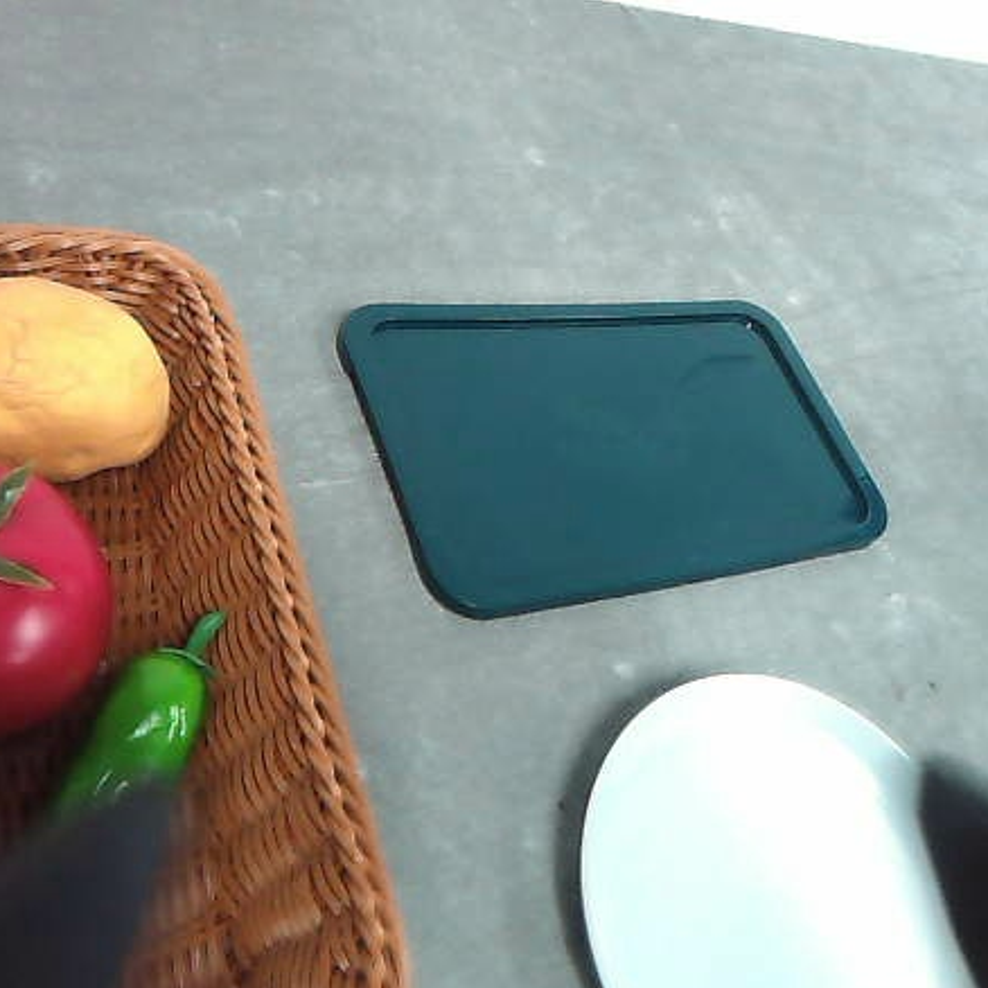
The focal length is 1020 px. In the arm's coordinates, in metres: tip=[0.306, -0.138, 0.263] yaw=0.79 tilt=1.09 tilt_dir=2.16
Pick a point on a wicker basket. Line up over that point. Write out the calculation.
Wicker basket: at (267, 966)
Spot straight below the gripper: below the image
Error right in the image ≈ -0.008 m
Error up in the image ≈ 0.040 m
Image right, in the arm's axes = (cos(yaw), sin(yaw)) = (cos(0.79), sin(0.79)) = (0.704, 0.710)
Image up, in the arm's axes = (-sin(yaw), cos(yaw)) = (-0.710, 0.704)
Move = error right × image right + error up × image up = -0.008 × (0.704, 0.710) + 0.040 × (-0.710, 0.704) = (-0.034, 0.022) m
Goal = tip + move = (0.306, -0.138) + (-0.034, 0.022) = (0.272, -0.116) m
Length of the move = √((-0.034)² + 0.022²) = 0.040 m
Lined up to begin with (within 0.02 m)? 0.040 ≥ 0.02, so no
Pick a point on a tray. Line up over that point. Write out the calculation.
Tray: at (583, 454)
Spot straight below the gripper: below the image
Error right in the image ≈ 0.100 m
Error up in the image ≈ 0.286 m
Image right, in the arm's axes = (cos(yaw), sin(yaw)) = (cos(0.79), sin(0.79)) = (0.704, 0.710)
Image up, in the arm's axes = (-sin(yaw), cos(yaw)) = (-0.710, 0.704)
Move = error right × image right + error up × image up = 0.100 × (0.704, 0.710) + 0.286 × (-0.710, 0.704) = (-0.133, 0.272) m
Goal = tip + move = (0.306, -0.138) + (-0.133, 0.272) = (0.173, 0.134) m
Length of the move = √((-0.133)² + 0.272²) = 0.303 m
Lined up to begin with (within 0.02 m)? 0.303 ≥ 0.02, so no
